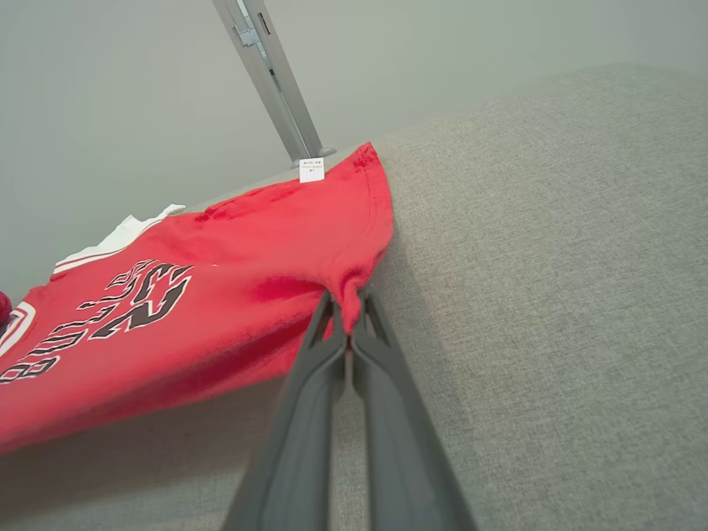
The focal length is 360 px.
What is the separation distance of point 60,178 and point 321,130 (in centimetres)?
52.1

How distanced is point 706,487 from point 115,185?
87.4 centimetres

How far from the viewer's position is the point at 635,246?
0.703 feet

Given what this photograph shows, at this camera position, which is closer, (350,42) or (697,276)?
(697,276)

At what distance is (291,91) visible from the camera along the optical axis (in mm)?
658

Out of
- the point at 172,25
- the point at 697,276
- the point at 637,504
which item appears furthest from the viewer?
the point at 172,25

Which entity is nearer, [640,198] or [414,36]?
[640,198]

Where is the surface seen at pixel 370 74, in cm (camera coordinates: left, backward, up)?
(-3.0, -65.7, 34.6)

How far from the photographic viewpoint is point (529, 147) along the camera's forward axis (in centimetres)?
31.2

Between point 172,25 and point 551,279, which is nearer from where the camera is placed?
point 551,279

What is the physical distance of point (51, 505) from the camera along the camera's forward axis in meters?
0.210

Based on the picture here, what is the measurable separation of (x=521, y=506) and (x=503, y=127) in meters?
0.311

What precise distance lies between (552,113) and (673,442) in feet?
0.952

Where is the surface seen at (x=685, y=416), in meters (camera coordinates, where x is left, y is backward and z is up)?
(-0.141, -0.155, -0.064)

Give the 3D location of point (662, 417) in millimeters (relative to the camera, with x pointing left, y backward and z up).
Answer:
(-132, -157, -65)

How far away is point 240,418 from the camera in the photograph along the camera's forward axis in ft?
0.692

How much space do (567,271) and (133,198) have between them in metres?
0.789

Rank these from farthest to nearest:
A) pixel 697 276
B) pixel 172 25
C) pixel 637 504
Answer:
pixel 172 25 > pixel 697 276 > pixel 637 504

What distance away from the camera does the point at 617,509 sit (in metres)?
0.142

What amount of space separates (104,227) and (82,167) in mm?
141

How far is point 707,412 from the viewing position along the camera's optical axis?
0.154 metres

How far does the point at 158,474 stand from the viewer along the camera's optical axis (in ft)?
0.666

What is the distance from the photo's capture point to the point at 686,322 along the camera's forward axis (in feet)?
0.588
